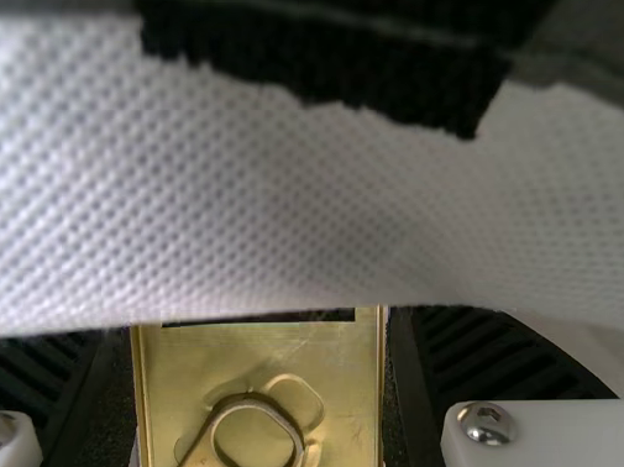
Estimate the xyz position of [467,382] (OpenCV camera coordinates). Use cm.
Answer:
(2.5, 2.4, 7.8)

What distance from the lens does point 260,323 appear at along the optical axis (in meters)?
0.101

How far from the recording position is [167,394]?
0.100m

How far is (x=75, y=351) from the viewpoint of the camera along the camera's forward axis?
0.085 meters

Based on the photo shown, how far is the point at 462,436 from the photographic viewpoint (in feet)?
0.204

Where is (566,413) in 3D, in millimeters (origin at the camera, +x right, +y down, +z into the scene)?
(34, 24, 65)

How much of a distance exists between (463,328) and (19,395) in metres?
0.076

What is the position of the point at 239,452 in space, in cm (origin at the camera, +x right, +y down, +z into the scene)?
(-1.6, 4.7, 10.2)

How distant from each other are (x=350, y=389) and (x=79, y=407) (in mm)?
54

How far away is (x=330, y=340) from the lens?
102 millimetres

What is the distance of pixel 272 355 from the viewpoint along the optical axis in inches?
4.00

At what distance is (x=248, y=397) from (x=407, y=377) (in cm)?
3.7

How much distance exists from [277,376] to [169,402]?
0.023 meters

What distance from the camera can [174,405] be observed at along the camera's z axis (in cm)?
10.0

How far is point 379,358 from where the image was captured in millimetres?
103

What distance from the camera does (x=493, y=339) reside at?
8.7cm
